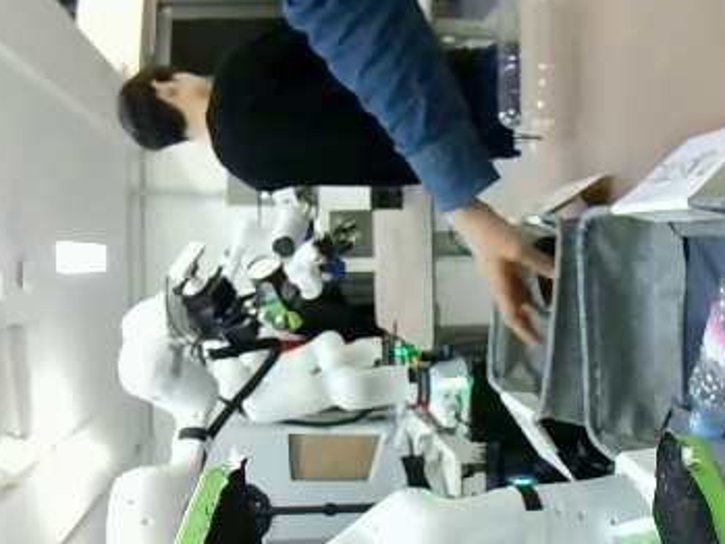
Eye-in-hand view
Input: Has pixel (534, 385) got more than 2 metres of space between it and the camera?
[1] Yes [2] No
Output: [2] No
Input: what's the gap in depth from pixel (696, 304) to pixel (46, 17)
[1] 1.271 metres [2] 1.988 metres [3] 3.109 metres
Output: [3] 3.109 metres
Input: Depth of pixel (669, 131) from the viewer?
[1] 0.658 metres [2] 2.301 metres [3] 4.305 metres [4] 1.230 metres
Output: [1] 0.658 metres
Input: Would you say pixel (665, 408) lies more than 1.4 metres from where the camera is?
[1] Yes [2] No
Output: [2] No
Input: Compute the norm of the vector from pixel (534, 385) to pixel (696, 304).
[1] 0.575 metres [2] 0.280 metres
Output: [2] 0.280 metres
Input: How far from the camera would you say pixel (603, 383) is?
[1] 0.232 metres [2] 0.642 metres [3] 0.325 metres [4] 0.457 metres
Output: [2] 0.642 metres
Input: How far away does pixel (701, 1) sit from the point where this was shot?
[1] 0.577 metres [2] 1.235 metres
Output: [1] 0.577 metres
